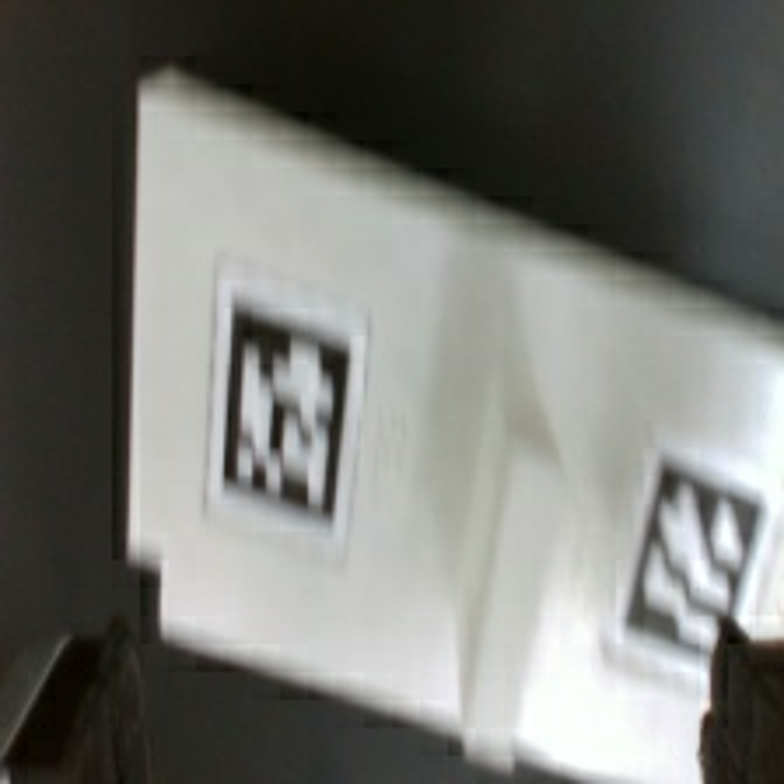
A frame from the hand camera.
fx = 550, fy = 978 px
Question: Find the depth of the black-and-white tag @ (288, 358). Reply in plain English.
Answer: Seen from the camera, the black-and-white tag @ (288, 358) lies at a depth of 9.2cm.

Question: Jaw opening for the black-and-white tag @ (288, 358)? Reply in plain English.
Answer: The black-and-white tag @ (288, 358) has a width of 2.4cm.

